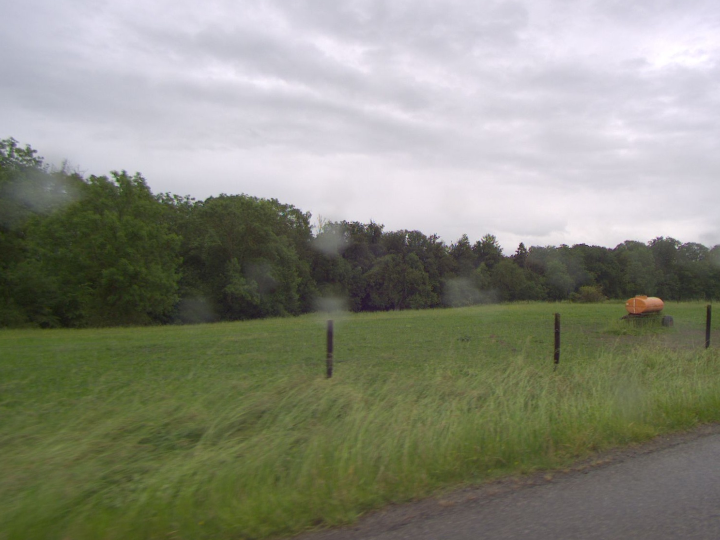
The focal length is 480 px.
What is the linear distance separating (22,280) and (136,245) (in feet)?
66.5

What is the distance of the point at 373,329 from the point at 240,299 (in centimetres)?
5574

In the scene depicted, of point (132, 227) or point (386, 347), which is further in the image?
point (132, 227)

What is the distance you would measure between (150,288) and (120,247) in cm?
581

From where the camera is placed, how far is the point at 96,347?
50.7 ft

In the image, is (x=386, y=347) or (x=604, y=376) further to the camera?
(x=386, y=347)

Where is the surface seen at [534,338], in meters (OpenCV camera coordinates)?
(6.00, 2.27, 15.99)

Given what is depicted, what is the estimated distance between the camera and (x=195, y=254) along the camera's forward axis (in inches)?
3170

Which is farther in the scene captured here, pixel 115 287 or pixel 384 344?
pixel 115 287

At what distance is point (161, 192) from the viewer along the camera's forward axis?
7062 centimetres

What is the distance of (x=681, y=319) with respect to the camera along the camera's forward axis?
2440 cm

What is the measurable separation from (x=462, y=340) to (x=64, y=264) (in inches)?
1399

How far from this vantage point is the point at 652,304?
69.4 ft

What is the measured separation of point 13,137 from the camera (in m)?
55.7

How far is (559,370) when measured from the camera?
7.65m

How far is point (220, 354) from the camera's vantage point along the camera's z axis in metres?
13.3

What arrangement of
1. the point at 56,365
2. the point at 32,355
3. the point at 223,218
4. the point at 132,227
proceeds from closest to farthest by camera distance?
the point at 56,365
the point at 32,355
the point at 132,227
the point at 223,218

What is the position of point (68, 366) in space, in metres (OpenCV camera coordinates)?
(-6.63, 2.12, 11.30)

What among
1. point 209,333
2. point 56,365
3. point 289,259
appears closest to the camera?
point 56,365

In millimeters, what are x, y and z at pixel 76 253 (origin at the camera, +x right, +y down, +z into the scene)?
(-20594, -1176, 36066)

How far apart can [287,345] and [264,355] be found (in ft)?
6.71

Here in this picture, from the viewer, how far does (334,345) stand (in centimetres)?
1474

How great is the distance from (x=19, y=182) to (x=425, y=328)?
46256 mm
